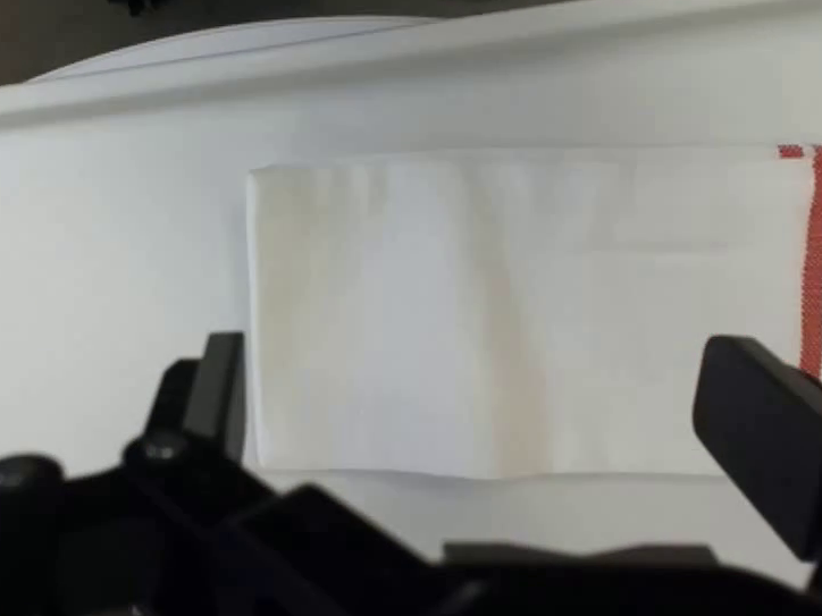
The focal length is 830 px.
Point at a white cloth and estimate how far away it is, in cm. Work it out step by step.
Location: (498, 287)
Opposite edges: (642, 149), (642, 472)
Size in the image = 472 - 149 = 323 px
True size ≈ 15.2 cm
Distance = focal length · true size / size in the image = 830 · 15.2 / 323 = 39.1 cm
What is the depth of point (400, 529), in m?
0.41
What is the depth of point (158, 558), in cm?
11.7
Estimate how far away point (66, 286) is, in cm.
40.8
